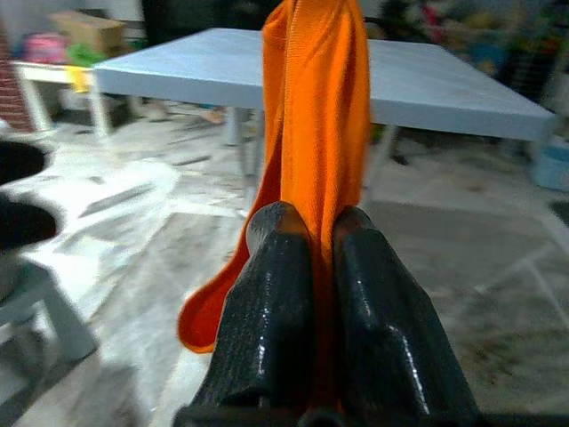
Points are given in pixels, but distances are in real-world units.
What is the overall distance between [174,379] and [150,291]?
0.315 m

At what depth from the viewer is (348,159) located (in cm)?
9.3

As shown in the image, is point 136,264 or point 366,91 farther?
point 136,264

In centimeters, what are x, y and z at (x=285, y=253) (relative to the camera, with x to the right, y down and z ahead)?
(0.0, 0.8, 6.7)

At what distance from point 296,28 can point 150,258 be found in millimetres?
1252

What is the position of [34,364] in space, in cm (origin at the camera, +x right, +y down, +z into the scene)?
(-63.5, 39.1, 91.9)

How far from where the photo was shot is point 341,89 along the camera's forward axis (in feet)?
0.316

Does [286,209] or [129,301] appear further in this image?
[129,301]

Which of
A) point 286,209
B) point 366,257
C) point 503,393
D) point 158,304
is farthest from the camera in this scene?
point 158,304

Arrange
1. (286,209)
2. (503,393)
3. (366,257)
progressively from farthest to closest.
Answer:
1. (503,393)
2. (286,209)
3. (366,257)

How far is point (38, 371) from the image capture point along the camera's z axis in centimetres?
90.6

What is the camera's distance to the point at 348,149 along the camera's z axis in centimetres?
9.3

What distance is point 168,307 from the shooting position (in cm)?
107.7

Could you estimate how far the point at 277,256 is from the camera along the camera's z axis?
0.218ft

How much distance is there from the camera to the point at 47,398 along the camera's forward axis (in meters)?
0.856

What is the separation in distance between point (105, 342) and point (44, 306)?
0.198m

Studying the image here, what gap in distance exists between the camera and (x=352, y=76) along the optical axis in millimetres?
99

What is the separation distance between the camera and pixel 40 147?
202 millimetres

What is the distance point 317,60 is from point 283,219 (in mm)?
46

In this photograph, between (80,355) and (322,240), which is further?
(80,355)

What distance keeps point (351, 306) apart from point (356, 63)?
0.069m

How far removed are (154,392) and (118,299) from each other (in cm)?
33.7

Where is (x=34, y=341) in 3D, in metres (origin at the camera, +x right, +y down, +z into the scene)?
(-0.669, 0.351, 0.968)
